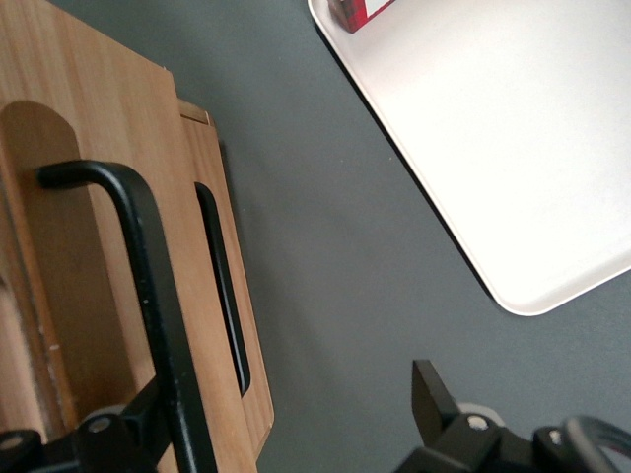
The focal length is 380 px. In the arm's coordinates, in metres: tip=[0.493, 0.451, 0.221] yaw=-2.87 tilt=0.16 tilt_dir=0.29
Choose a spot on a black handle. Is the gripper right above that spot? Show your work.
Black handle: at (149, 287)
Spot straight below the gripper: (349, 258)
Offset right in the picture ≈ -0.037 m
Offset up in the picture ≈ 0.043 m (measured in the arm's xy plane; from this camera angle, the point appears below the landing spot)
Picture right, in the arm's axes = (cos(yaw), sin(yaw)) = (cos(-2.87), sin(-2.87)) = (-0.963, -0.268)
Picture up, in the arm's axes = (-sin(yaw), cos(yaw)) = (0.268, -0.963)
Move = offset right * picture right + offset up * picture up = -0.037 * (-0.963, -0.268) + 0.043 * (0.268, -0.963) = (0.047, -0.031) m
Goal = tip + move = (0.493, 0.451) + (0.047, -0.031) = (0.540, 0.420) m
Distance to move = sqrt(0.047^2 + (-0.031)^2) = 0.056 m
Lined up (within 0.02 m)? 0.056 >= 0.02, so no
